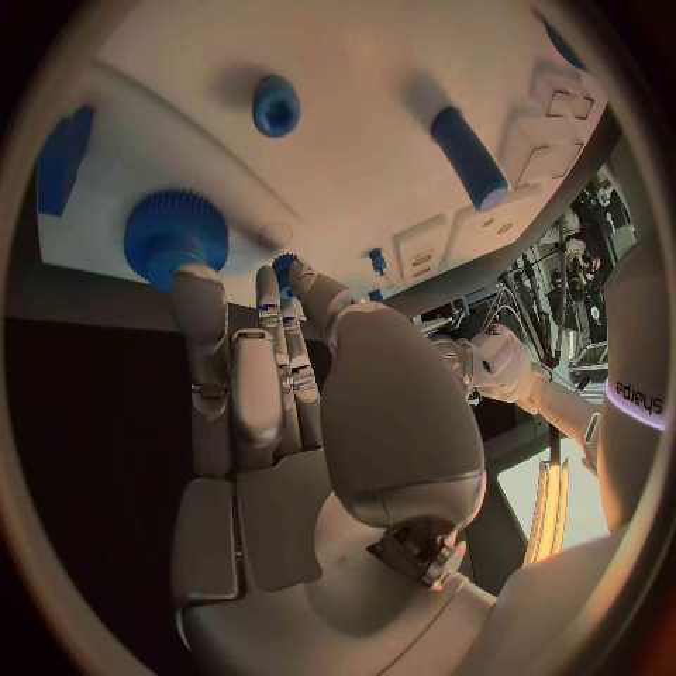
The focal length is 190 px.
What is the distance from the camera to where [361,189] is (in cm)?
9.2

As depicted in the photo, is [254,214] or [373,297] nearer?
[254,214]

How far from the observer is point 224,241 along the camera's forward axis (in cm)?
9.1

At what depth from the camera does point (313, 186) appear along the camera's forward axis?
0.082 m

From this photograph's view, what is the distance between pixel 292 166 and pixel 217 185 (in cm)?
3.7

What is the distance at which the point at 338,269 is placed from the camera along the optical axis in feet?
0.617

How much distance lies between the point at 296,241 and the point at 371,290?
0.530 feet

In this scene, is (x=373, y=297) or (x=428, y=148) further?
(x=373, y=297)

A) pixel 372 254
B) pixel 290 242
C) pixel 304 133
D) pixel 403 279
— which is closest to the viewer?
pixel 304 133

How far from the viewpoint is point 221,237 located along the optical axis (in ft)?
0.287

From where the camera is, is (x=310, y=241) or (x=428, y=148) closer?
(x=428, y=148)

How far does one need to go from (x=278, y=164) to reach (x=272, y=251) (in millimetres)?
70

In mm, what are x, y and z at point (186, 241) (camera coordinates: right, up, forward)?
(-72, 38, 73)

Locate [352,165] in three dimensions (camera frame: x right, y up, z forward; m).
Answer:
(0.009, 0.065, 0.075)

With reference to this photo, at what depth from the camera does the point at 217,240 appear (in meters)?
0.086

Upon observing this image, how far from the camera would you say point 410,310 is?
0.493 meters

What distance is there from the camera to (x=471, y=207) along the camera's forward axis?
13.4 centimetres

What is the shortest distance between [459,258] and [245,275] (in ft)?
0.918

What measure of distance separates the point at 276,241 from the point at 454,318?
62.62 inches

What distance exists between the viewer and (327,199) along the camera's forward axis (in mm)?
93

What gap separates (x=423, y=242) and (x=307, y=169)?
0.448 ft

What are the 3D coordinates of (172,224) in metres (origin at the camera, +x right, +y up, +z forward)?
(-0.075, 0.042, 0.064)

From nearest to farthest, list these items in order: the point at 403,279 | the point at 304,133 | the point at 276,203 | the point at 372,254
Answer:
the point at 304,133, the point at 276,203, the point at 372,254, the point at 403,279
